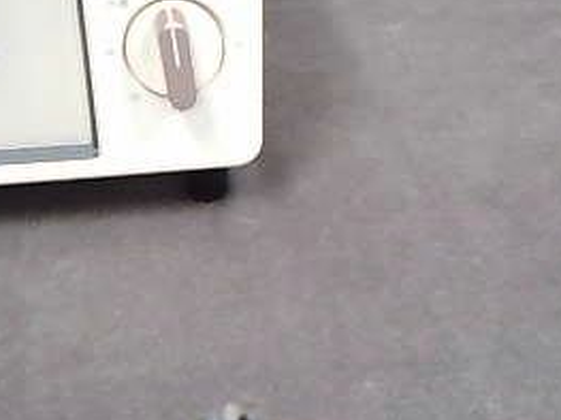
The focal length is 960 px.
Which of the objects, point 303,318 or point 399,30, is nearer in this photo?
point 303,318

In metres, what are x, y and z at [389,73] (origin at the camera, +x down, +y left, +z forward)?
(-0.074, -0.059, 0.534)

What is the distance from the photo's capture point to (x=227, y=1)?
348mm

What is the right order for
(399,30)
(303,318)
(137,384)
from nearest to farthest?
(137,384) < (303,318) < (399,30)

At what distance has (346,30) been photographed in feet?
1.937

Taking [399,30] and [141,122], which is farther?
[399,30]

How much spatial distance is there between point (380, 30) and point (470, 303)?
0.904 ft

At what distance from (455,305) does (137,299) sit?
0.117m

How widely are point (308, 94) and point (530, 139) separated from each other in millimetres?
115

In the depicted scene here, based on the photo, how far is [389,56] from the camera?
555 mm

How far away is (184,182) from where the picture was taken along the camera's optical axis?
42.5 centimetres

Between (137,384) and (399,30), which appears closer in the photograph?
(137,384)

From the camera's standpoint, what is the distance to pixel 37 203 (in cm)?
40.7

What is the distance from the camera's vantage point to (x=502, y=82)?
1.731 ft

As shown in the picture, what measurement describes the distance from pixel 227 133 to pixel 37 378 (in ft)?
0.405

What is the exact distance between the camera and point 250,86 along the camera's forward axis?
1.213 feet

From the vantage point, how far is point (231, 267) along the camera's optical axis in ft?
1.216

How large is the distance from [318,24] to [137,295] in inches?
11.56

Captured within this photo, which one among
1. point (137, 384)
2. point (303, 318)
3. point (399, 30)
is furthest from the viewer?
point (399, 30)

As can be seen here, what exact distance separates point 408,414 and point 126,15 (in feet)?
0.554

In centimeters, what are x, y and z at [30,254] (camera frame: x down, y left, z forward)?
(1.8, 9.8, 37.4)

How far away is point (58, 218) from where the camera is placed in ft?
1.305

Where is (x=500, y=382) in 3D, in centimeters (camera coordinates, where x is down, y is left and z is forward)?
(5.7, -7.2, 31.9)
